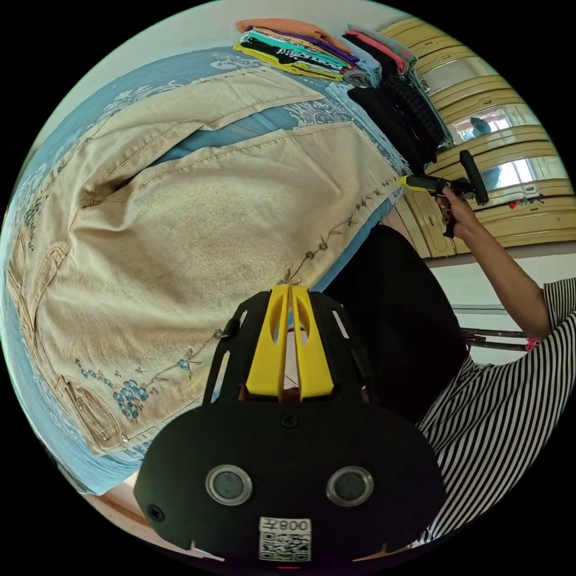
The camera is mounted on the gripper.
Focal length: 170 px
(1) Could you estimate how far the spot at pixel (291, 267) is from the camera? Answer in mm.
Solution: 242
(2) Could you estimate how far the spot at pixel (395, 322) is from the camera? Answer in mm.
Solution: 285
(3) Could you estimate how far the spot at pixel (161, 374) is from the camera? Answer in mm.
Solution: 181
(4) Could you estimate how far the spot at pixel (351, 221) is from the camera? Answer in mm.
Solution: 296
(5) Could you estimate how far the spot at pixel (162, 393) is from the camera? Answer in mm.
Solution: 178
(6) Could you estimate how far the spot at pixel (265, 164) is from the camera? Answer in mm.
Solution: 246
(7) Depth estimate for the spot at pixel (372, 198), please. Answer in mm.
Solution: 333
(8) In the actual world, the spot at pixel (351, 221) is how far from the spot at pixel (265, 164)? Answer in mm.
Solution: 191
